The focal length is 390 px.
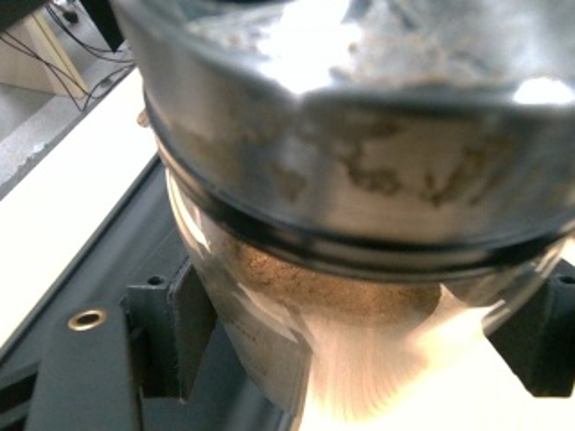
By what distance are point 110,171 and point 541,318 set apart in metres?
0.38

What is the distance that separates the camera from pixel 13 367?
273 millimetres

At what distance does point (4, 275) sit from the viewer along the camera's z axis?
1.048ft

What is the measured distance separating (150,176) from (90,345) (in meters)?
0.33

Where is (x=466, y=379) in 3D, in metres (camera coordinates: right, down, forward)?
(0.107, 0.098, 0.229)

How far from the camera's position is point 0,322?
29.4 centimetres

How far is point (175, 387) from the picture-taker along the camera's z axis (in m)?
0.08

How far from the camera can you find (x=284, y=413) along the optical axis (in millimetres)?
227

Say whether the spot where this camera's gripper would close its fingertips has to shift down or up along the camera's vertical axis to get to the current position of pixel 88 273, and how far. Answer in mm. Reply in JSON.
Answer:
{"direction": "down", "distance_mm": 39}

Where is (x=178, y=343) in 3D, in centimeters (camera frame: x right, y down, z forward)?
(-2.1, 2.5, 7.5)

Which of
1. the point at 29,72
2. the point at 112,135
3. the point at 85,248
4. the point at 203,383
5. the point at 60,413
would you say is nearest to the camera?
the point at 60,413

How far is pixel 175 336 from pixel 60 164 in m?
0.39

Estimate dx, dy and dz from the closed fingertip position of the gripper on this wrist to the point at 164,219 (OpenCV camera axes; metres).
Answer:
(-0.117, -0.004, 0.220)

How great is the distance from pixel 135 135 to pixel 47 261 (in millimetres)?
154

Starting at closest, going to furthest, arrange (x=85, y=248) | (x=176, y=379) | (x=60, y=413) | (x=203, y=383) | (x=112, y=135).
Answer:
(x=60, y=413)
(x=176, y=379)
(x=203, y=383)
(x=85, y=248)
(x=112, y=135)

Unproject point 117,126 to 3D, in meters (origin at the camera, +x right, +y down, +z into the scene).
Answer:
(-0.182, -0.095, 0.422)

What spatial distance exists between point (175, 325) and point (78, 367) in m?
0.02

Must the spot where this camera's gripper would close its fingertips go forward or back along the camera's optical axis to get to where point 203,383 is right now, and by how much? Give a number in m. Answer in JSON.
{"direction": "forward", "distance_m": 0.132}

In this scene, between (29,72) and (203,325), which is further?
(29,72)

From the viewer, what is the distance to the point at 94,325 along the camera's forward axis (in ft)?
0.22

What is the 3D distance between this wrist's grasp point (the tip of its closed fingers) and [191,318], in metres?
0.05

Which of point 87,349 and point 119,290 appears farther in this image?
point 119,290

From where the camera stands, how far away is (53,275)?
31.3cm

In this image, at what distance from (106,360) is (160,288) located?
0.64 inches

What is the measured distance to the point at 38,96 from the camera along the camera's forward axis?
6.026ft

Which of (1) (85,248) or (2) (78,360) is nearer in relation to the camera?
(2) (78,360)

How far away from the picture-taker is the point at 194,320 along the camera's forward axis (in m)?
0.08
